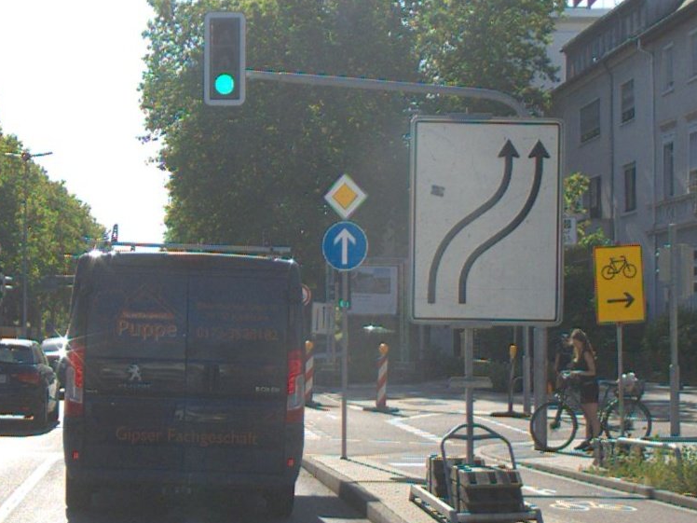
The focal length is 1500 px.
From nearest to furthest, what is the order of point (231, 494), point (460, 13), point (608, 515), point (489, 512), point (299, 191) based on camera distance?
point (489, 512) < point (231, 494) < point (608, 515) < point (299, 191) < point (460, 13)

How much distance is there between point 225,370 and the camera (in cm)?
1210

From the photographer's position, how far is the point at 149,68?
65719 mm

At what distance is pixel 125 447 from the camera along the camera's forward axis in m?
12.0

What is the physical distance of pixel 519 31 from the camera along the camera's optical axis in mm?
67513

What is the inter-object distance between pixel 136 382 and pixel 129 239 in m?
1.19

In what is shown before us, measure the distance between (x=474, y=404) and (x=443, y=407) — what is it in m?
1.78

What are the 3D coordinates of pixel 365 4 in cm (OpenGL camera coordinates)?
(66, 1025, -6380)

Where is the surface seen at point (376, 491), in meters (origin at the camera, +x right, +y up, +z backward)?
(0.26, -2.05, -14.15)

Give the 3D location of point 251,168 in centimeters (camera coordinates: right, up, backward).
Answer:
(-413, 377, -6379)

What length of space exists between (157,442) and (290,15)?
175ft

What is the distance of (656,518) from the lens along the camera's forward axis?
13.2 m

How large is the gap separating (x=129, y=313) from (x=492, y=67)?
55.0 meters

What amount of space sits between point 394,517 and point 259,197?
51.8 meters

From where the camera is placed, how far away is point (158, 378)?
39.5 ft

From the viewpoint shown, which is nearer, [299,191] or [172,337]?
[172,337]

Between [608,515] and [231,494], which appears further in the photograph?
[608,515]

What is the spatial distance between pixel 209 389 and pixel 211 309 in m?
0.62

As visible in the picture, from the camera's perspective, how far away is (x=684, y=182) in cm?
5158

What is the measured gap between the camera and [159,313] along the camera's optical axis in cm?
1212

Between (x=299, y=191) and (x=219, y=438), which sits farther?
(x=299, y=191)

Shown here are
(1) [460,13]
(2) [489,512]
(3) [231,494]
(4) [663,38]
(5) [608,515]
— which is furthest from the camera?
(1) [460,13]

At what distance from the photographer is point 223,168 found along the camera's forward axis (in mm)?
63846
